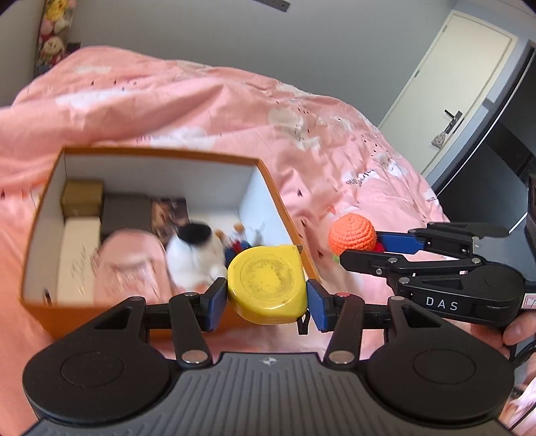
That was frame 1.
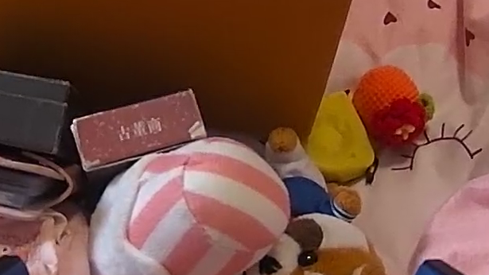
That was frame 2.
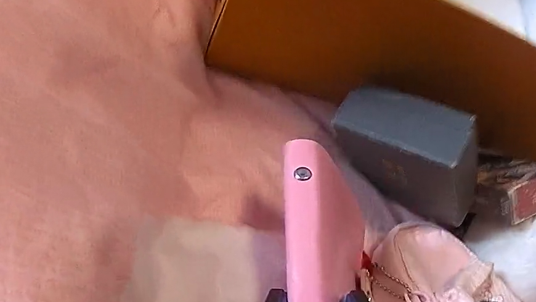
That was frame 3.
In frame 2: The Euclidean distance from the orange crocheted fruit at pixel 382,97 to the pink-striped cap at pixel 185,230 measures eighteen centimetres.
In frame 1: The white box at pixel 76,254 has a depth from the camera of twenty-four centimetres.
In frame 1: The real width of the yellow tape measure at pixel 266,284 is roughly four centimetres.
